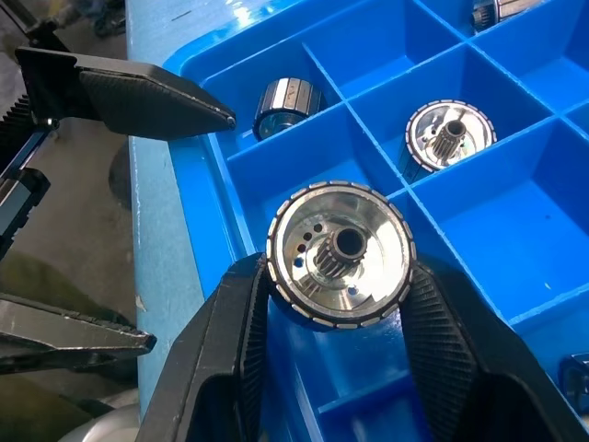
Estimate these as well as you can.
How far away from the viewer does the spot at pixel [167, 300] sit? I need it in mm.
roughly 180 mm
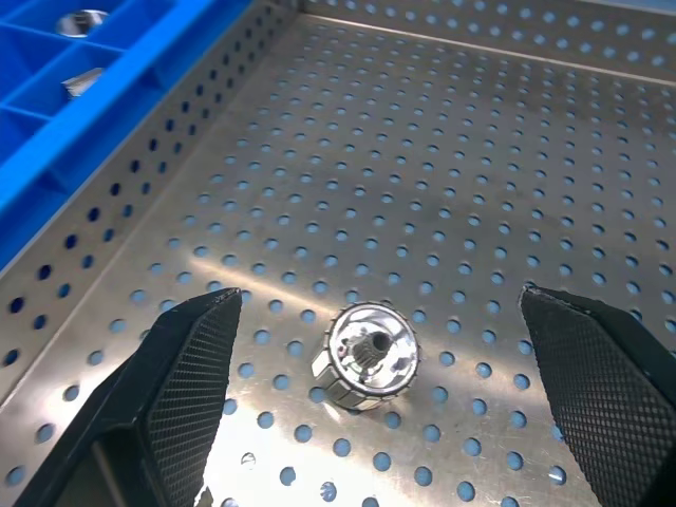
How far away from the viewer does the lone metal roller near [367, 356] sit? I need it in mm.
roughly 186 mm
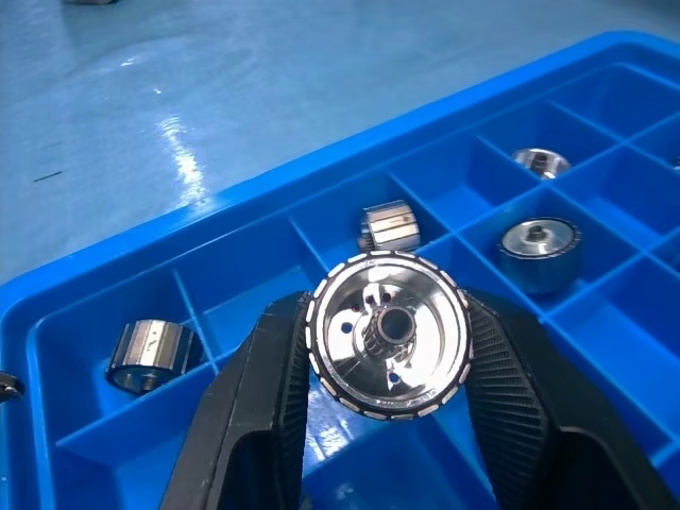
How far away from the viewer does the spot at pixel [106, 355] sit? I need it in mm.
roughly 177 mm
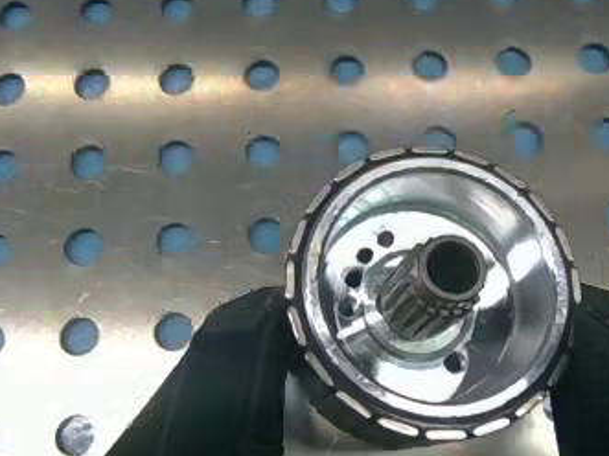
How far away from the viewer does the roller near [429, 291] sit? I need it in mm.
roughly 83 mm
